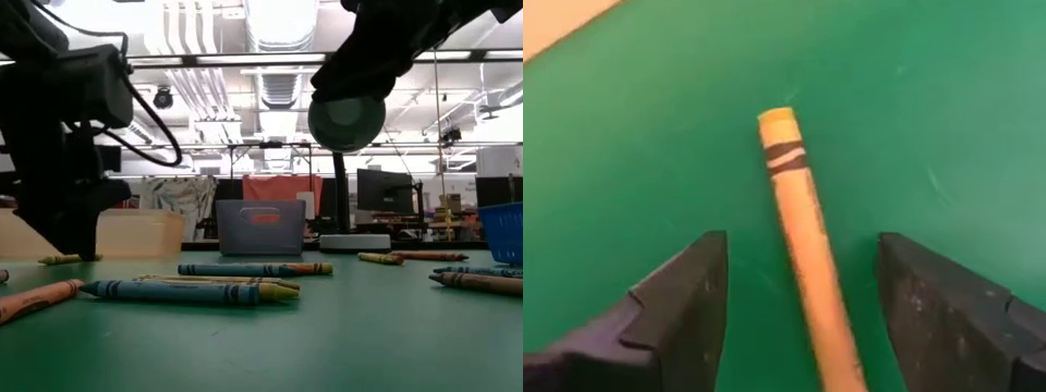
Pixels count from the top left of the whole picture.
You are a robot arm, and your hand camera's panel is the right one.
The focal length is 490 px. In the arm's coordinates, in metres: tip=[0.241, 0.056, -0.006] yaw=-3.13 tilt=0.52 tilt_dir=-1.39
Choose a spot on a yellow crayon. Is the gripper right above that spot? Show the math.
Yellow crayon: pixel (809, 254)
Where the gripper would land: (805, 253)
Error right in the image ≈ 0.001 m
Error up in the image ≈ 0.000 m
Image right, in the arm's axes = (cos(yaw), sin(yaw)) = (cos(-3.13), sin(-3.13)) = (-1.000, -0.012)
Image up, in the arm's axes = (-sin(yaw), cos(yaw)) = (0.012, -1.000)
Move = error right × image right + error up × image up = 0.001 × (-1.000, -0.012) + 0.000 × (0.012, -1.000) = (-0.001, 0.000) m
New position = tip + move = (0.241, 0.056) + (-0.001, 0.000) = (0.240, 0.056) m
Length of the move = √((-0.001)² + 0.000²) = 0.001 m
Lined up (within 0.02 m)? 0.001 < 0.02, so yes
